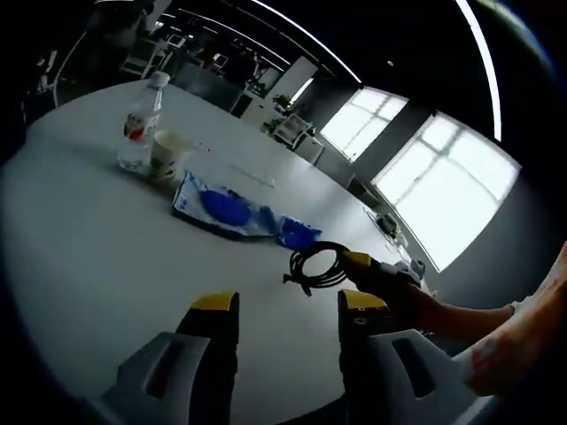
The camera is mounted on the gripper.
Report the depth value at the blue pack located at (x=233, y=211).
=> 344 mm.
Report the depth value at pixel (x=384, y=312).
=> 72 mm.
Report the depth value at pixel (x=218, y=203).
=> 330 mm.
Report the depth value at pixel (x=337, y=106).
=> 4241 mm.
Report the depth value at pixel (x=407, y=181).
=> 2296 mm.
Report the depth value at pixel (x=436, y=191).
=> 1892 mm.
